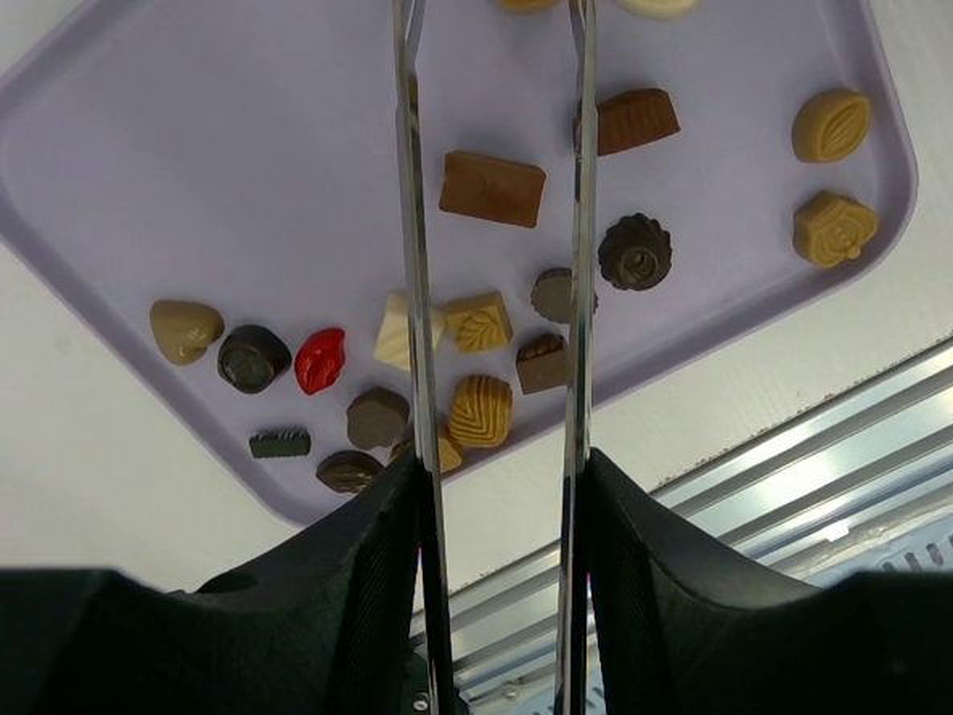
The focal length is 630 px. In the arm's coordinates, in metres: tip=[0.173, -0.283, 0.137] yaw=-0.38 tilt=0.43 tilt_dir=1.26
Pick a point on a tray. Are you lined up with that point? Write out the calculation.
Tray: at (198, 151)
Spot straight below the gripper: (513, 302)
Gap right in the picture ~ -0.119 m
Gap up in the picture ~ 0.059 m
Picture right, in the arm's axes = (cos(yaw), sin(yaw)) = (cos(-0.38), sin(-0.38)) = (0.929, -0.371)
Picture up, in the arm's axes = (-sin(yaw), cos(yaw)) = (0.371, 0.929)
Move = gap right * picture right + gap up * picture up = -0.119 * (0.929, -0.371) + 0.059 * (0.371, 0.929) = (-0.089, 0.099) m
Goal = tip + move = (0.173, -0.283) + (-0.089, 0.099) = (0.084, -0.184) m
Length of the move = sqrt((-0.089)**2 + 0.099**2) = 0.133 m
Lined up (within 0.02 m)? 0.133 >= 0.02, so no
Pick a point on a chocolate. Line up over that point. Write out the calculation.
Chocolate: at (637, 248)
Spot straight below the gripper: (513, 302)
Gap right in the picture ~ 0.046 m
Gap up in the picture ~ 0.027 m
Picture right, in the arm's axes = (cos(yaw), sin(yaw)) = (cos(-0.38), sin(-0.38)) = (0.929, -0.371)
Picture up, in the arm's axes = (-sin(yaw), cos(yaw)) = (0.371, 0.929)
Move = gap right * picture right + gap up * picture up = 0.046 * (0.929, -0.371) + 0.027 * (0.371, 0.929) = (0.053, 0.008) m
Goal = tip + move = (0.173, -0.283) + (0.053, 0.008) = (0.226, -0.275) m
Length of the move = sqrt(0.053**2 + 0.008**2) = 0.054 m
Lined up to begin with (within 0.02 m)? 0.054 >= 0.02, so no
